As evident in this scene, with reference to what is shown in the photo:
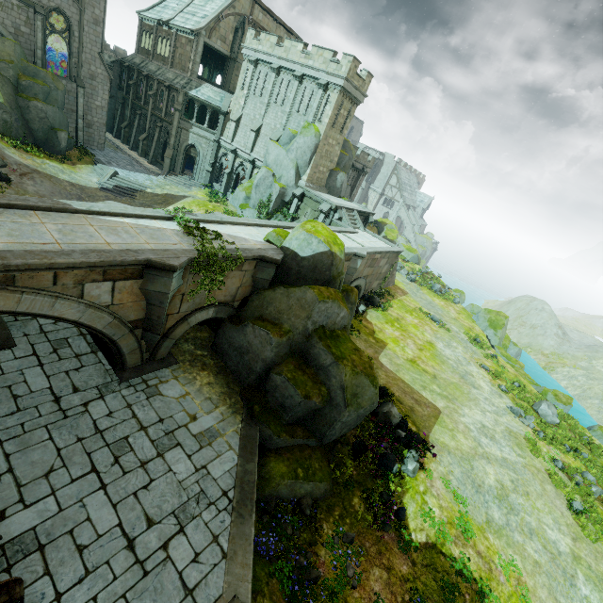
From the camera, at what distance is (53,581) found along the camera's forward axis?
655 cm

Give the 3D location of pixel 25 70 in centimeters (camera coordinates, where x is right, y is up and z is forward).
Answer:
(-2382, 1999, 2606)

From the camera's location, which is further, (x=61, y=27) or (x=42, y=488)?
(x=61, y=27)

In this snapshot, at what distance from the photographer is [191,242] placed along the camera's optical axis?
40.1 ft

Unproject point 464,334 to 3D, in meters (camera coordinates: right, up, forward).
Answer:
(16.26, -3.23, 29.98)

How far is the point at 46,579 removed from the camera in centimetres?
654

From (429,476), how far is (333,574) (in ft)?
18.7

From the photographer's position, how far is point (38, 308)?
7.94 metres

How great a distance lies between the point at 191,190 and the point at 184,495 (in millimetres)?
33821

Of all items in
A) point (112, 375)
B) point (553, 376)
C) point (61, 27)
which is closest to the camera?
point (112, 375)

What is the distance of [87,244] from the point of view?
30.2 feet

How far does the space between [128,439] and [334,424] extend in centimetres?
733

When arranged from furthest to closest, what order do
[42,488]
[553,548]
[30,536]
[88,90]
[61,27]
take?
1. [88,90]
2. [61,27]
3. [553,548]
4. [42,488]
5. [30,536]

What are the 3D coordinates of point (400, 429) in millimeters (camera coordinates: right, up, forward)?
(4636, -5955, 14062)

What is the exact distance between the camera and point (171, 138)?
34719 mm

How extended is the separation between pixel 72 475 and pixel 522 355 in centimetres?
6901

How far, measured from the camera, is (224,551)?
8.16 meters

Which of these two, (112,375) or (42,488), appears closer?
(42,488)

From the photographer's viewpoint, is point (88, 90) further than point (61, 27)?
Yes

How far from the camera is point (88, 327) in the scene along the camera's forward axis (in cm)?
935

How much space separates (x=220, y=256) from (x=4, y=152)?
2475 cm

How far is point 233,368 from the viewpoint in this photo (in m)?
13.7

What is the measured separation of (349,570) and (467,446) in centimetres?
931
